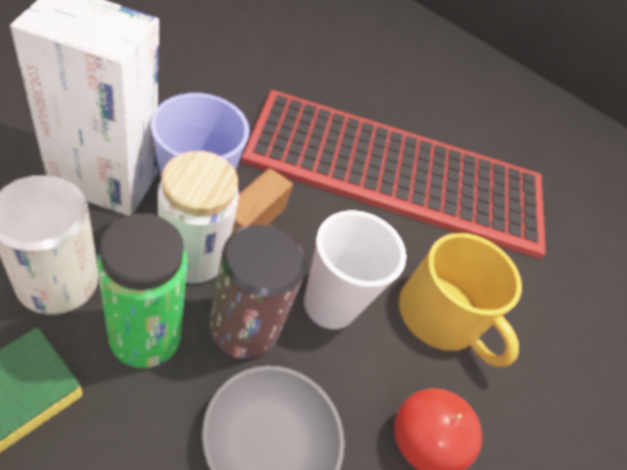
Prompt: Let me know the depth of the jar at (200,208).
A) 42.7 cm
B) 29.3 cm
C) 90.6 cm
D) 62.2 cm
Response: A

Prompt: Find the depth of the box at (92,93).
A) 42.8 cm
B) 27.8 cm
C) 66.0 cm
D) 18.0 cm
Response: A

Prompt: How much distance lies between the point at (159,288) and the jar at (200,208), point to point?
A) 1.6 cm
B) 8.8 cm
C) 2.9 cm
D) 5.0 cm
Response: B

Prompt: What's the length of the vector from the can at (45,242) to the box at (92,93)?
A) 13.1 cm
B) 24.2 cm
C) 7.1 cm
Response: A

Prompt: How far from the point at (210,331) is the point at (147,242)?
A) 15.1 cm
B) 8.8 cm
Response: A

Prompt: For this image, determine the depth of the can at (45,242).
A) 57.8 cm
B) 38.4 cm
C) 25.5 cm
Response: B

Prompt: between the point at (147,242) and the point at (56,283) which is further from camera
A) the point at (56,283)
B) the point at (147,242)
Response: A

